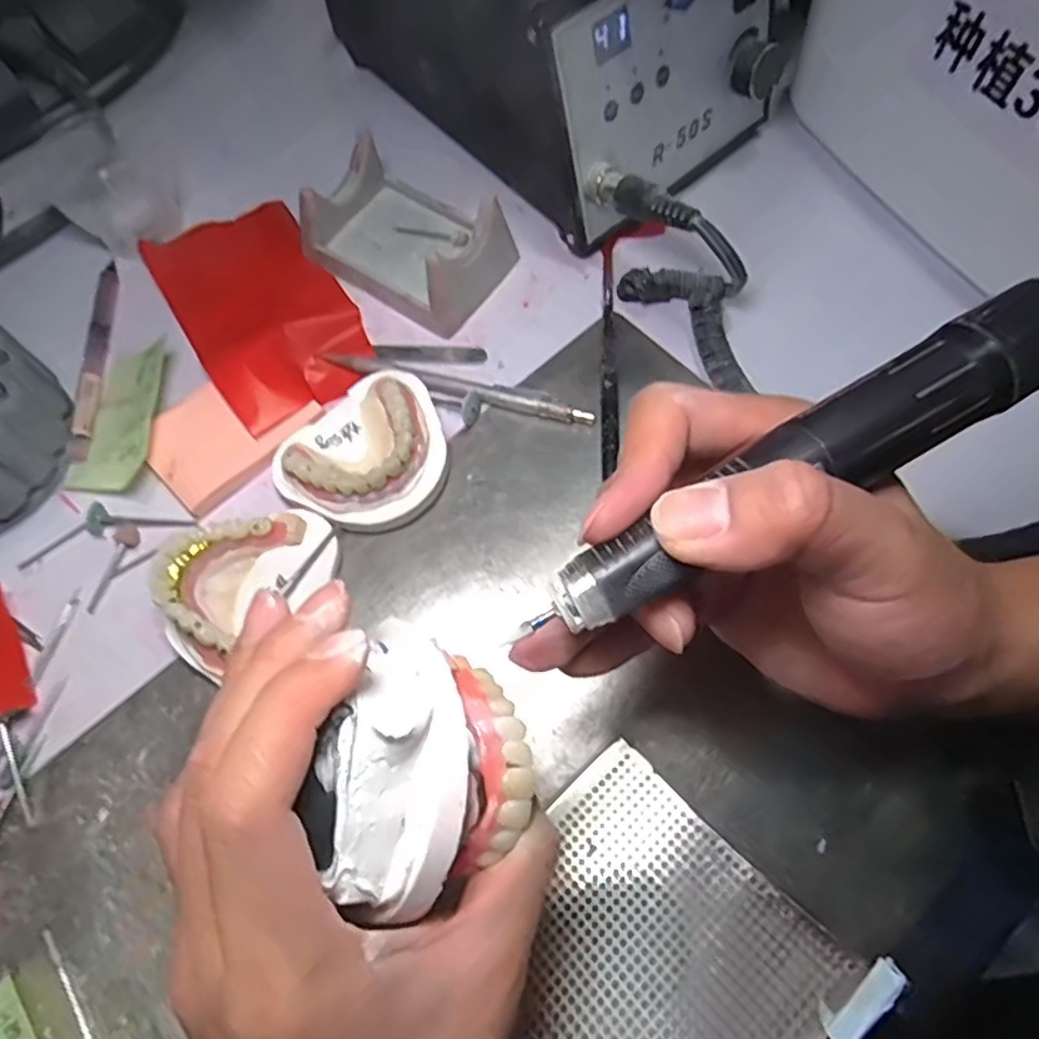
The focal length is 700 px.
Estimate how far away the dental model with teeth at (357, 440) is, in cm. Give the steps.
Edges: (283, 498), (423, 383)
Real span ≈ 8.1 cm
Span in pixels = sqrt((423 - 283)^2 + (498 - 383)^2) = 181 px
Distance from the camera = focal length * real span / span in pixels = 700 * 8.1 / 181 = 31.3 cm
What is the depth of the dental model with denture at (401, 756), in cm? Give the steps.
Edges: (484, 669), (347, 921)
Real span ≈ 7.1 cm
Span in pixels = sqrt((484 - 347)^2 + (921 - 669)^2) = 287 px
Distance from the camera = focal length * real span / span in pixels = 700 * 7.1 / 287 = 17.3 cm
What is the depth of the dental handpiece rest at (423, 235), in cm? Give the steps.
Edges: (302, 189), (487, 298)
Real span ≈ 11.0 cm
Span in pixels = sqrt((487 - 302)^2 + (298 - 189)^2) = 215 px
Distance from the camera = focal length * real span / span in pixels = 700 * 11.0 / 215 = 35.8 cm
